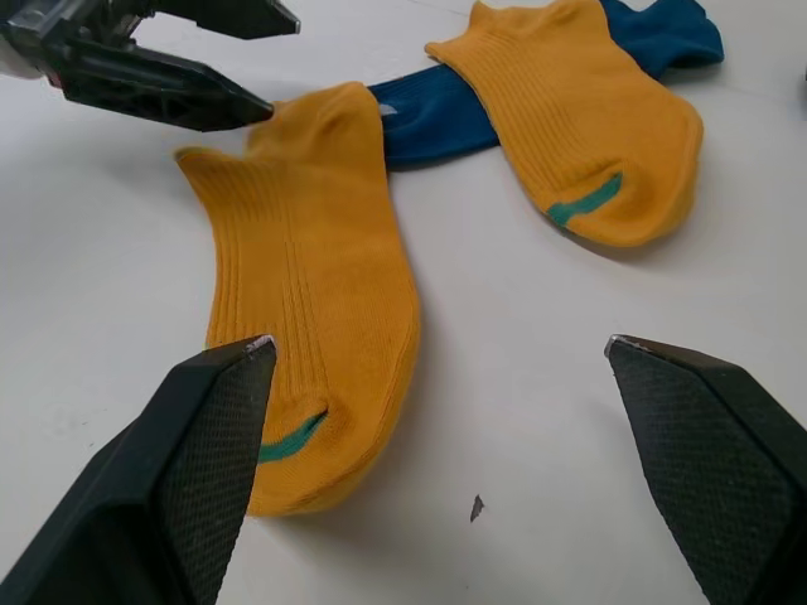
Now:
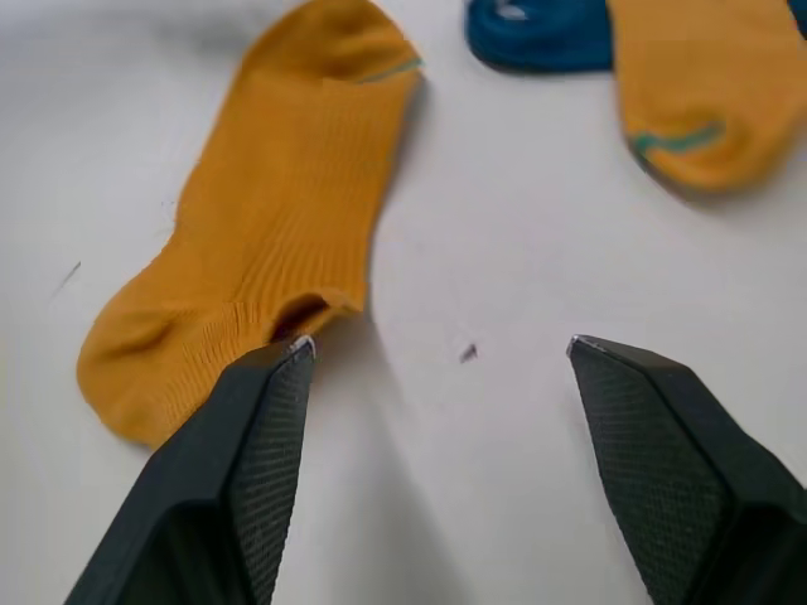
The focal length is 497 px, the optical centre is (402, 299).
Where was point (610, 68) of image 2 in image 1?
[498, 144]
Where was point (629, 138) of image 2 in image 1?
[543, 211]
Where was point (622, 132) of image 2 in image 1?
[534, 207]
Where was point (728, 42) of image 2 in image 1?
[590, 96]
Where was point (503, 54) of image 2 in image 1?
[391, 156]
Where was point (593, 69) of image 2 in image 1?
[480, 148]
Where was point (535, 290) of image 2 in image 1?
[515, 403]
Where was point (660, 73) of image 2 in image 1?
[544, 139]
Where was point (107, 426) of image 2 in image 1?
out of view
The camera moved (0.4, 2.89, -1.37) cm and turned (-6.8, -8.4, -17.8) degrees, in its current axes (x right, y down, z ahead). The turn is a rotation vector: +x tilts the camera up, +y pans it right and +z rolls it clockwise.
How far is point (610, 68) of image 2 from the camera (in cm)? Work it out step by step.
Match in image 1: (498, 144)
Lens distortion: small
Corrected for the turn = (498, 144) rotated by (6.8, 8.4, 17.8) degrees = (639, 121)
Disparity in y = 121 - 68 = 53 px
Pixels from centre = 121 - 299 = -178 px
Depth = (focal length * move down - pixels from centre * move ahead) / disparity = (497 * 2.89 - (-178) * (-1.37)) / 53 = (1436.33 - 243.86) / 53 = 1192.47 / 53 = 22.5 cm
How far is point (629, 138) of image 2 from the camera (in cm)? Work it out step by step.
Match in image 1: (543, 211)
Lens distortion: small
Corrected for the turn = (543, 211) rotated by (6.8, 8.4, 17.8) degrees = (661, 206)
Disparity in y = 206 - 138 = 68 px
Pixels from centre = 206 - 299 = -93 px
Depth = (focal length * move down - pixels from centre * move ahead) / disparity = (497 * 2.89 - (-93) * (-1.37)) / 68 = (1436.33 - 127.41) / 68 = 1308.92 / 68 = 19.2 cm
